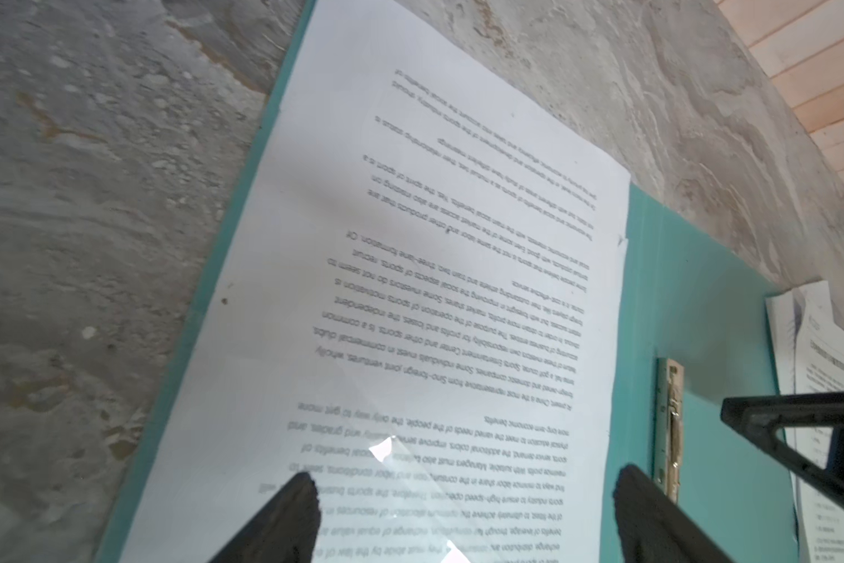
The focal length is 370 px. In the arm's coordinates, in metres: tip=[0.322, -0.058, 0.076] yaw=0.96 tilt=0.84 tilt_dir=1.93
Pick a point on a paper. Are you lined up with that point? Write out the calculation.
Paper: pixel (407, 346)
Spot straight below the gripper: (373, 443)
Gap right in the image ≈ 0.013 m
Gap up in the image ≈ 0.035 m
Image right, in the arm's axes = (cos(yaw), sin(yaw)) = (cos(0.96), sin(0.96)) = (0.574, 0.819)
Image up, in the arm's axes = (-sin(yaw), cos(yaw)) = (-0.819, 0.574)
Move = gap right × image right + gap up × image up = 0.013 × (0.574, 0.819) + 0.035 × (-0.819, 0.574) = (-0.021, 0.031) m
New position = tip + move = (0.322, -0.058) + (-0.021, 0.031) = (0.301, -0.027) m
Distance to move = √((-0.021)² + 0.031²) = 0.037 m
Lined up (within 0.02 m)? 0.037 ≥ 0.02, so no
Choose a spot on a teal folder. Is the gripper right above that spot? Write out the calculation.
Teal folder: pixel (693, 310)
Spot straight below the gripper: (373, 443)
Gap right in the image ≈ 0.251 m
Gap up in the image ≈ 0.062 m
Image right, in the arm's axes = (cos(yaw), sin(yaw)) = (cos(0.96), sin(0.96)) = (0.574, 0.819)
Image up, in the arm's axes = (-sin(yaw), cos(yaw)) = (-0.819, 0.574)
Move = gap right × image right + gap up × image up = 0.251 × (0.574, 0.819) + 0.062 × (-0.819, 0.574) = (0.093, 0.241) m
New position = tip + move = (0.322, -0.058) + (0.093, 0.241) = (0.415, 0.183) m
Distance to move = √(0.093² + 0.241²) = 0.258 m
Lined up (within 0.02 m)? 0.258 ≥ 0.02, so no
